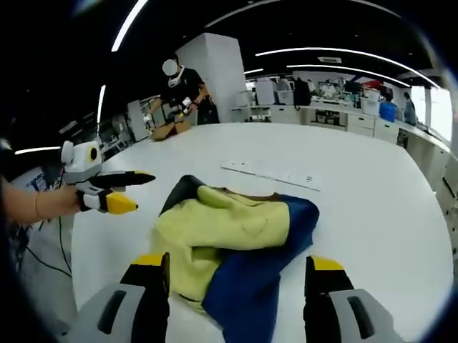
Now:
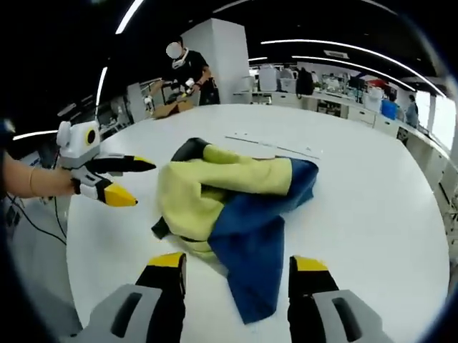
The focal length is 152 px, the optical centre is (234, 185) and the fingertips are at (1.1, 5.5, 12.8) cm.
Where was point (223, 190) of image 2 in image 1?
[216, 248]
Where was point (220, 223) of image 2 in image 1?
[213, 286]
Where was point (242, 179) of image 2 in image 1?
[236, 237]
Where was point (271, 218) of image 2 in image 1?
[267, 276]
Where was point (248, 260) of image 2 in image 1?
[241, 320]
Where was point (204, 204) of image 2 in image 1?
[198, 269]
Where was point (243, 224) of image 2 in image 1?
[238, 285]
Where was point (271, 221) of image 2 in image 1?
[266, 281]
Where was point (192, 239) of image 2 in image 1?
[186, 297]
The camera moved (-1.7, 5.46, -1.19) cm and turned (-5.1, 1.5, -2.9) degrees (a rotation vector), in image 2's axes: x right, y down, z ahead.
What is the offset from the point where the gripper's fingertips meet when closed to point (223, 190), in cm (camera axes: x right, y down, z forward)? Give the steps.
Match in image 1: (216, 248)
Lens distortion: too large to triangulate
Depth ≈ 19.8 cm
Right of the camera = (x - centre x) · depth / focal length = (223 - 234) · 19.8 / 152 = -1.4 cm
Down from the camera = (y - centre y) · depth / focal length = (190 - 185) · 19.8 / 152 = 0.7 cm
Offset = (right, down, depth) - fingertips = (-1.4, 0.7, 19.8) - (1.1, 5.5, 12.8) = (-2.5, -4.8, 7.0) cm
Between the fingers? no
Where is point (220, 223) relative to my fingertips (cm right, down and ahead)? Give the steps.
Match in image 1: (213, 286)
Lens distortion: too large to triangulate
Depth ≈ 15.8 cm
Right of the camera ≈ -1.6 cm
Down from the camera ≈ 4.1 cm
Offset = (right, down, depth) - fingertips = (-1.6, 4.1, 15.8) - (1.1, 5.5, 12.8) = (-2.7, -1.4, 3.0) cm
Between the fingers? no
